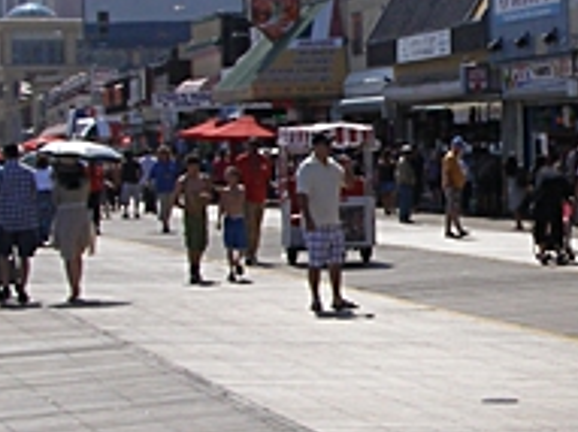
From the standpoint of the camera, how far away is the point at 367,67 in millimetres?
53797

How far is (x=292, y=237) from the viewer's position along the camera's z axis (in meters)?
28.1

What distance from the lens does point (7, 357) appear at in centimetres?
1590

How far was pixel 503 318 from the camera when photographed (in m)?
18.6

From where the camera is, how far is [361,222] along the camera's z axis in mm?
26563

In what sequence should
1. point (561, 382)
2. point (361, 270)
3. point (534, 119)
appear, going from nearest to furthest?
point (561, 382) → point (361, 270) → point (534, 119)

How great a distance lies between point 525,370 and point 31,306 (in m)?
7.78

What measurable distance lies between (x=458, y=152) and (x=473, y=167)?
304 inches

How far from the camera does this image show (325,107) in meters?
59.8

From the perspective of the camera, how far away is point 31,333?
58.3ft

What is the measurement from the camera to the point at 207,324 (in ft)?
60.4

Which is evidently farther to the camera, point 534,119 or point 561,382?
point 534,119

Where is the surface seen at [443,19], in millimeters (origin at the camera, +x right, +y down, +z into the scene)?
(3582, -4600, 48524)

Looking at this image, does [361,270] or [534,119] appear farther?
[534,119]

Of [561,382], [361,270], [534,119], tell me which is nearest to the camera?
[561,382]

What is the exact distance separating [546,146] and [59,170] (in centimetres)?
2094

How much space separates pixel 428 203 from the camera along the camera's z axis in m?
47.0

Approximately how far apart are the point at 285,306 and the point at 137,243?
14.5 meters

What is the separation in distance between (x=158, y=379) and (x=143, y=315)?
219 inches

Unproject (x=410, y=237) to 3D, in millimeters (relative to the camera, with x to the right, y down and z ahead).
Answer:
(1921, 341, 33218)

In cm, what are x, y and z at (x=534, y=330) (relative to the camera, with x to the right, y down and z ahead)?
(205, 97, 1742)

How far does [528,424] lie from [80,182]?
11.0m
